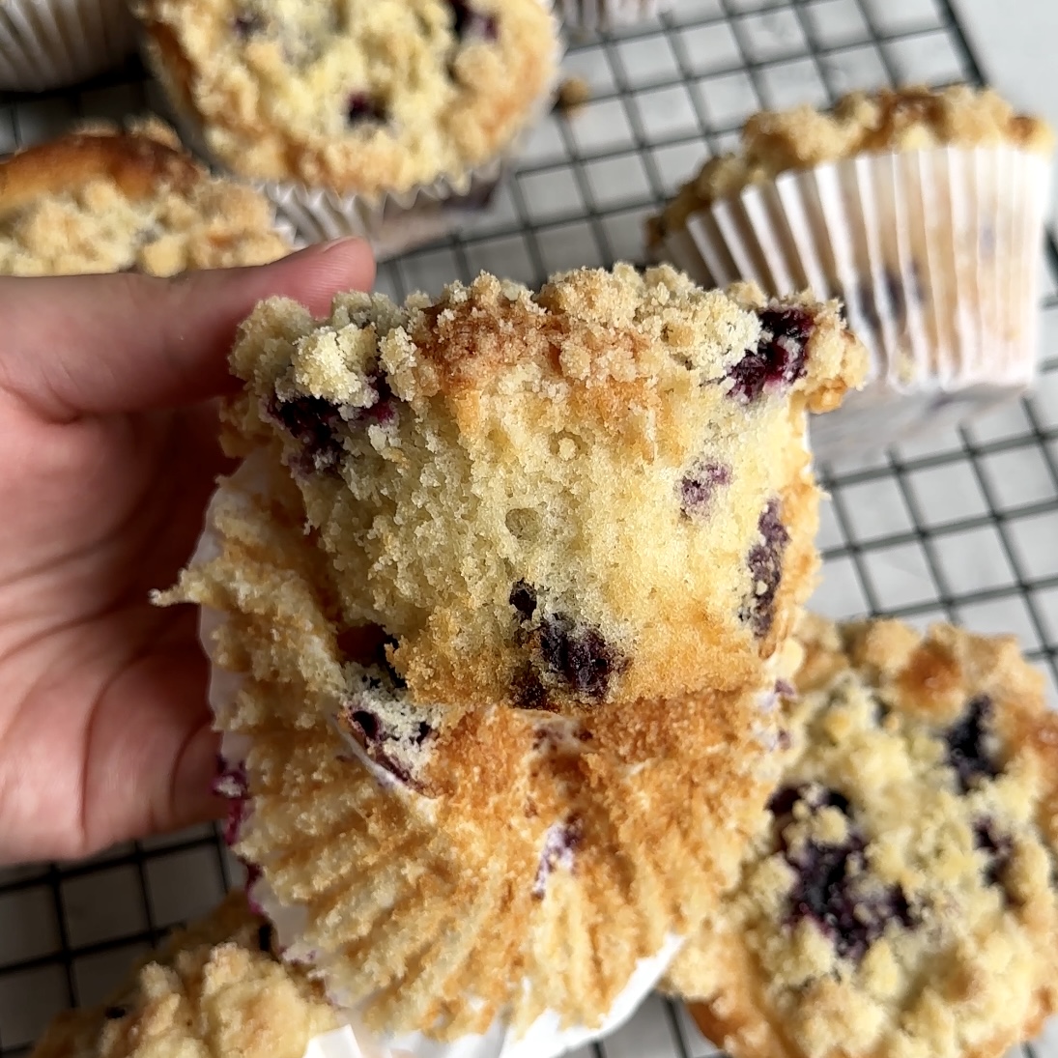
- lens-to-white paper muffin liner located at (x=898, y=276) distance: 27.7 cm
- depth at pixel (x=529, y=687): 20.0 cm
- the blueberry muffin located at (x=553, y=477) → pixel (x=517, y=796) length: 4.6 cm
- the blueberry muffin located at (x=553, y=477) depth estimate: 19.3 cm
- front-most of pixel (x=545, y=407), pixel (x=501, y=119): pixel (x=545, y=407)
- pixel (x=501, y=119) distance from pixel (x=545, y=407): 10.9 cm
